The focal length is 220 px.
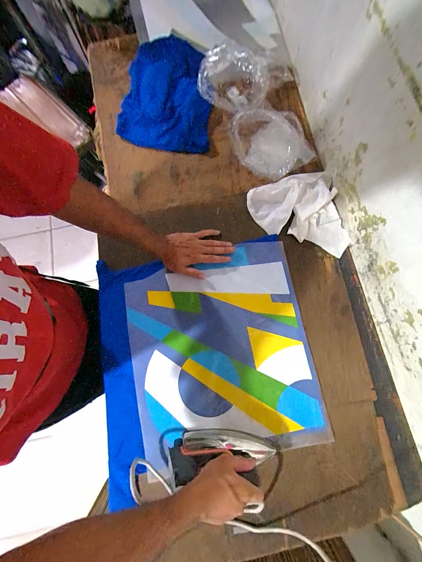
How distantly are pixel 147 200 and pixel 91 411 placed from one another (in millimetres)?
1272

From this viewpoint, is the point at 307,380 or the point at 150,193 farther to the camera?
the point at 150,193

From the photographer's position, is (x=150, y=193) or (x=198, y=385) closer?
(x=198, y=385)

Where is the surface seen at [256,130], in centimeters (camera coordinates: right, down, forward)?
(13.4, -44.1, 65.7)

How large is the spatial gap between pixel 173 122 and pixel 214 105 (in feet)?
0.399

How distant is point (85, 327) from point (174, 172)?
0.489m

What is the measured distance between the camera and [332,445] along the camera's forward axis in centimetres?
49.1

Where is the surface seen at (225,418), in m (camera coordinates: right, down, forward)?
(0.032, 0.306, 0.495)

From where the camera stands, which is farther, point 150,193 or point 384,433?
point 150,193

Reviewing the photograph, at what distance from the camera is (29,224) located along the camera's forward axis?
139.6 cm

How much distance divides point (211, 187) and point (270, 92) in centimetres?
31.4

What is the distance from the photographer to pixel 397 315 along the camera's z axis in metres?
0.480

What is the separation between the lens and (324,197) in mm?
567

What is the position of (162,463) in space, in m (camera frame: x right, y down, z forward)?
(-0.102, 0.387, 0.472)

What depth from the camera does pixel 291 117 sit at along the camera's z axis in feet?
1.936

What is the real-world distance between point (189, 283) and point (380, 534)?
0.992m

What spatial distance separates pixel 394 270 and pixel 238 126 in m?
0.531

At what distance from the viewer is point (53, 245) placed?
1.433 meters

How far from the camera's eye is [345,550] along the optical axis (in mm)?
549

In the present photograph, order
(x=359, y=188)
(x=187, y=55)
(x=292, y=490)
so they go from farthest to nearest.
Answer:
(x=187, y=55), (x=359, y=188), (x=292, y=490)

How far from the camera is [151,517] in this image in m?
0.298

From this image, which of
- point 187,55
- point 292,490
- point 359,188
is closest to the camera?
point 292,490

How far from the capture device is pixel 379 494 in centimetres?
46.7
